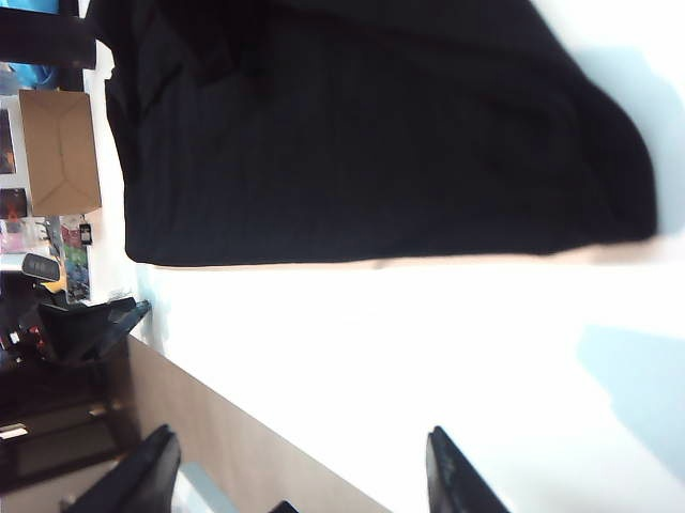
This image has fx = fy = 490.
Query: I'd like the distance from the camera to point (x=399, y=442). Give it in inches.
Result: Approximately 7.7 in.
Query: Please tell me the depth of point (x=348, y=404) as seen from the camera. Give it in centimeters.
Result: Maybe 22.4 cm.
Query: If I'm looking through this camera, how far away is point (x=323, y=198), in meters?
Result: 0.210 m, roughly.
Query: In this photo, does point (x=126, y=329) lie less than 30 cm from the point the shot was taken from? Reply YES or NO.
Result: NO
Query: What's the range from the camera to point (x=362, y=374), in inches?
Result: The depth is 8.3 in.
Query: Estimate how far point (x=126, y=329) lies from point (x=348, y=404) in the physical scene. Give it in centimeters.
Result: About 37.2 cm.
